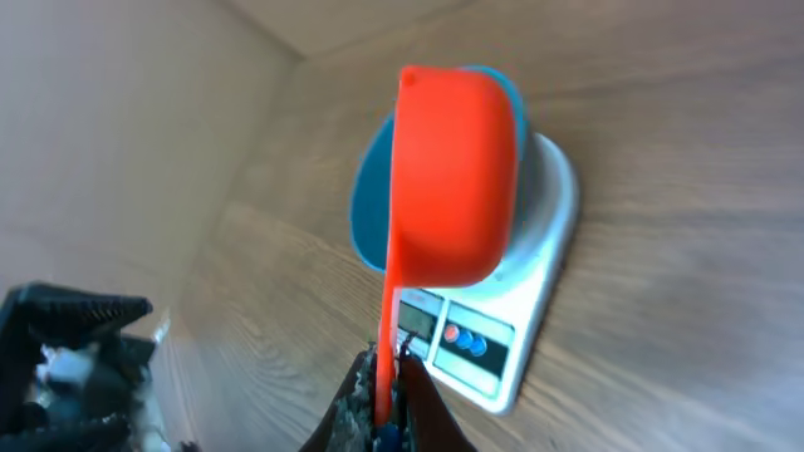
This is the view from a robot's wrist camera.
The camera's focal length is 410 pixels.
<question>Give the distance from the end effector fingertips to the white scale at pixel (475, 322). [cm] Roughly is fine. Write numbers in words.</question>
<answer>Twenty-three centimetres.</answer>
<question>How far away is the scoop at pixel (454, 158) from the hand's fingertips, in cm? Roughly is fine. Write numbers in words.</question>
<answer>Five centimetres.</answer>
